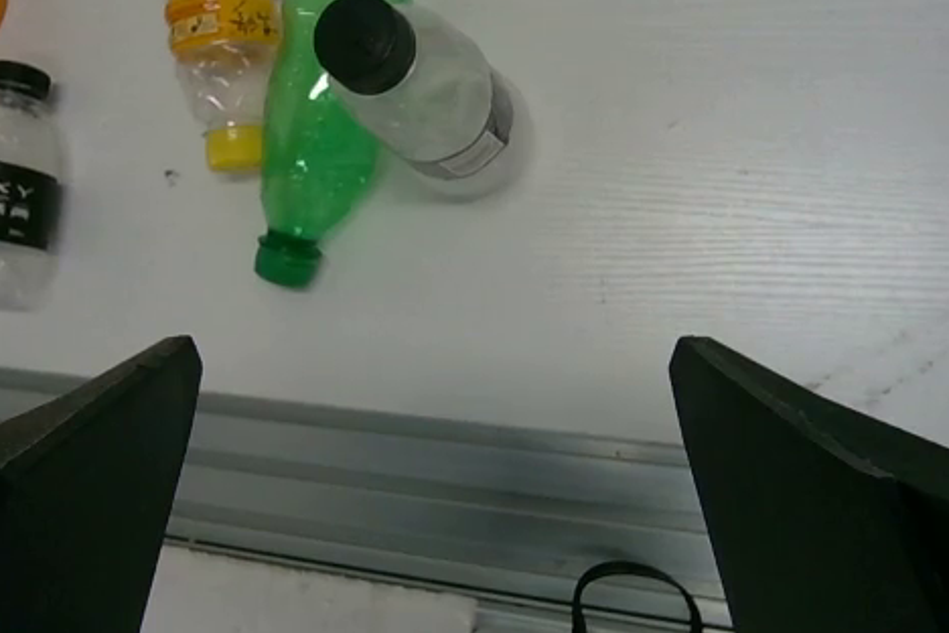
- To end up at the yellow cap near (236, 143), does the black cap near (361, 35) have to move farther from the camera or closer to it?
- Farther
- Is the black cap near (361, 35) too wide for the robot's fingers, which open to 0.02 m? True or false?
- True
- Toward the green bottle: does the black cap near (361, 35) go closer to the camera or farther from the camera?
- Farther
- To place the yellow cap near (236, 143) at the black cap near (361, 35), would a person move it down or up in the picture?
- Up
